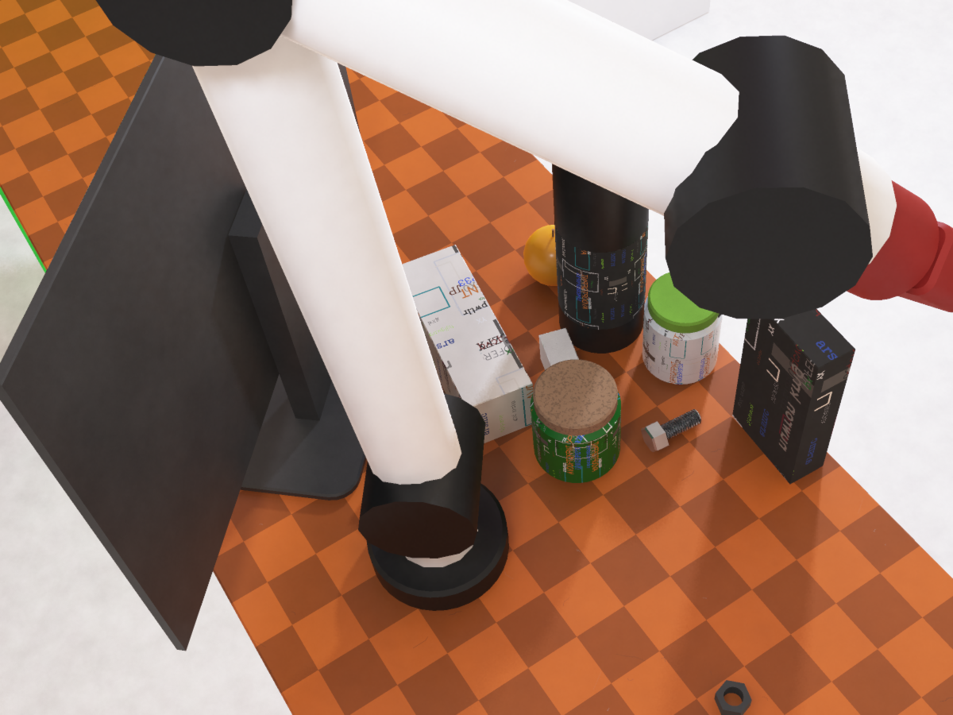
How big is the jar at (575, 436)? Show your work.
Real size: about 11.7 cm
Edges: (575, 359), (575, 482)
Apparent size = 482 - 359 = 123 px
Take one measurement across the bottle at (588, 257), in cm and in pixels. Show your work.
Real size: about 8.5 cm
Edges: (556, 259), (646, 255)
Apparent size = sqrt((646 - 556)^2 + (259 - 255)^2) = 90 px
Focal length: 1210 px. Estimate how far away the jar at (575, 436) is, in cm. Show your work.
Depth = focal length * real size / apparent size = 1210 * 11.7 / 123 = 115.1 cm
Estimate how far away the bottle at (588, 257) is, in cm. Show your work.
Depth = focal length * real size / apparent size = 1210 * 8.5 / 90 = 114.3 cm
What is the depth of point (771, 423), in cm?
109.7
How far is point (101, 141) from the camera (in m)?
1.484
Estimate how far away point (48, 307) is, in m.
0.723
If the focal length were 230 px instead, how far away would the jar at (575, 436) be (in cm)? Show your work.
Depth = focal length * real size / apparent size = 230 * 11.7 / 123 = 21.9 cm
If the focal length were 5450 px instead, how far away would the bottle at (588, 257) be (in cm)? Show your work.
Depth = focal length * real size / apparent size = 5450 * 8.5 / 90 = 514.7 cm
